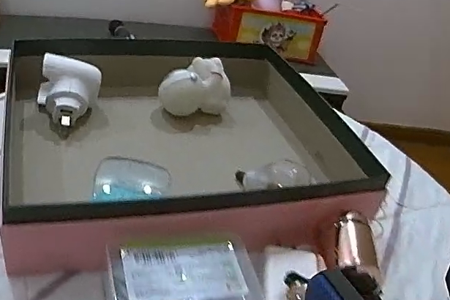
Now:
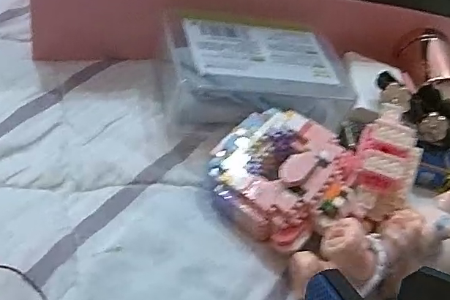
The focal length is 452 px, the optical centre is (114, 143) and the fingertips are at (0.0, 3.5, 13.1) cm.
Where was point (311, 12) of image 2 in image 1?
[233, 222]
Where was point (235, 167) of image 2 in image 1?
out of view
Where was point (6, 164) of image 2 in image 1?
out of view
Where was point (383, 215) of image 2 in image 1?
out of view
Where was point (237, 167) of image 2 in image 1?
out of view
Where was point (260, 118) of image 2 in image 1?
out of view
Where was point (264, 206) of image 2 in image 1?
out of view
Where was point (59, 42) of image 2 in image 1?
[27, 263]
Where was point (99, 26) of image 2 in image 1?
[58, 252]
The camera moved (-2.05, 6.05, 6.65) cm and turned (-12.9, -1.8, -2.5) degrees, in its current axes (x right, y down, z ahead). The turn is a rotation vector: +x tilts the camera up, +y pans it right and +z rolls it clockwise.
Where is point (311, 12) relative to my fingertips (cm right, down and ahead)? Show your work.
Same point in image 1: (233, 222)
Lens distortion: too large to triangulate
Estimated depth ≈ 21.8 cm
Right of the camera ≈ 10.5 cm
Down from the camera ≈ -7.0 cm
Offset = (right, down, depth) - fingertips = (10.5, -7.0, 21.8) - (0.0, 3.5, 13.1) = (10.5, -10.5, 8.7) cm
Between the fingers? no
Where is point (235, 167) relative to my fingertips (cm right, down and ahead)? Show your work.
Same point in image 1: out of view, so can't triangulate
Estimated depth ≈ 16.6 cm
Right of the camera = (x - centre x) · depth / focal length = (235 - 114) · 16.6 / 452 = 4.4 cm
Down from the camera = (y - centre y) · depth / focal length = (167 - 143) · 16.6 / 452 = 0.9 cm
Offset = (right, down, depth) - fingertips = (4.4, 0.9, 16.6) - (0.0, 3.5, 13.1) = (4.4, -2.6, 3.5) cm
Between the fingers? no
